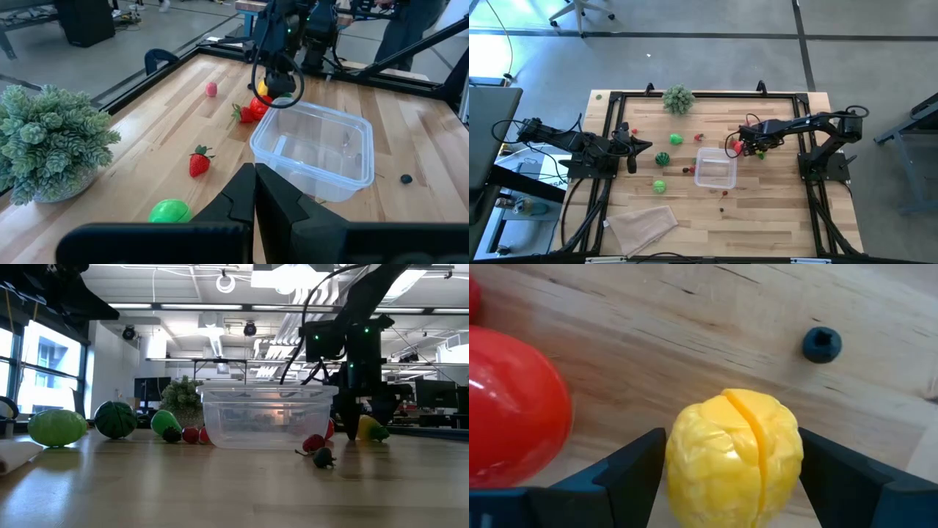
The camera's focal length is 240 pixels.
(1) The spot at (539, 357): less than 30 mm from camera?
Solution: no
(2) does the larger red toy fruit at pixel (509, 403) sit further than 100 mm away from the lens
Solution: no
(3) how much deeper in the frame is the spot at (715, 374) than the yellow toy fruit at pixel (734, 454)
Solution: 30 mm more distance.
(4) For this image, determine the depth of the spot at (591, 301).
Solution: Roughly 94 mm from the viewpoint.
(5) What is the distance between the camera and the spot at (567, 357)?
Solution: The camera is 97 mm from the spot at (567, 357).
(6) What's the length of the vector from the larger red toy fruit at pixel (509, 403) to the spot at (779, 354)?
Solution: My estimate is 98 mm.
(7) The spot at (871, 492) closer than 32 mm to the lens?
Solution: no
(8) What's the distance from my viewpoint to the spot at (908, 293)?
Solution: Its depth is about 107 mm.
